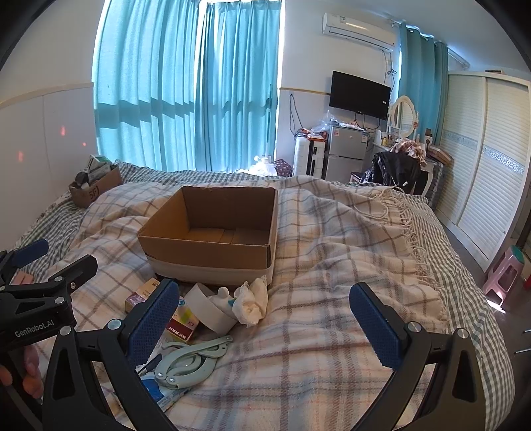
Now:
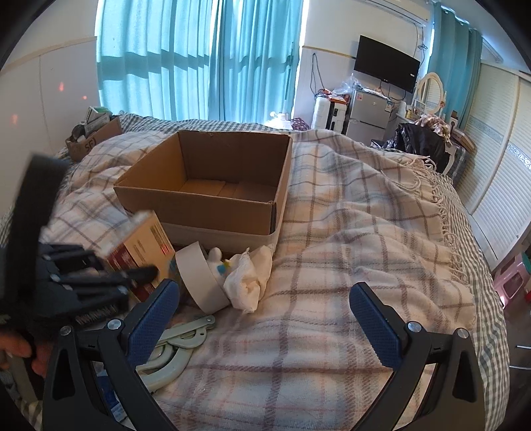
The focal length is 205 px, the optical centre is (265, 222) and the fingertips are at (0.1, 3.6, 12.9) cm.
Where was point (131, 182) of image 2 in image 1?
[149, 232]
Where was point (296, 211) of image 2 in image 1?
[285, 249]
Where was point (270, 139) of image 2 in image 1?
[259, 192]
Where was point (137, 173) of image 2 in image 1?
[153, 225]
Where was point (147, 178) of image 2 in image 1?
[161, 228]
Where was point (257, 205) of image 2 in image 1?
[254, 248]
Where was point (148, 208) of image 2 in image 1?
[165, 253]
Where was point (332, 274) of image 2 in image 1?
[316, 292]
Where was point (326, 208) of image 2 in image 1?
[309, 244]
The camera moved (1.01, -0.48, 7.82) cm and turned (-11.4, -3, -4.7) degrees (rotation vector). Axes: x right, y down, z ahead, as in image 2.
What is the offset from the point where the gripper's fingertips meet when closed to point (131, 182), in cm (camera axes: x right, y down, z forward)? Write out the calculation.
Match in image 1: (149, 232)
Lens distortion: too large to triangulate
Estimated depth ≈ 24.8 cm
Right of the camera ≈ -19.5 cm
Down from the camera ≈ -5.9 cm
Offset = (right, down, depth) - fingertips = (-19.5, -5.9, 24.8) - (0.1, 3.6, 12.9) = (-19.6, -9.5, 11.9) cm
Between the fingers? no
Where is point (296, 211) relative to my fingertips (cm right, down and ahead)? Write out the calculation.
Match in image 1: (285, 249)
Lens distortion: small
Corrected for the turn = (285, 249) rotated by (11.4, 3, 4.7) degrees = (295, 210)
Parallax in x = 295 - 296 = -1 px, too small to triangulate
Estimated depth ≈ 34.4 cm
Right of the camera = (x - centre x) × depth / focal length = (296 - 265) × 34.4 / 205 = 5.2 cm
Down from the camera = (y - centre y) × depth / focal length = (211 - 222) × 34.4 / 205 = -1.8 cm
Offset = (right, down, depth) - fingertips = (5.2, -1.8, 34.4) - (0.1, 3.6, 12.9) = (5.1, -5.4, 21.5) cm
Between the fingers? no
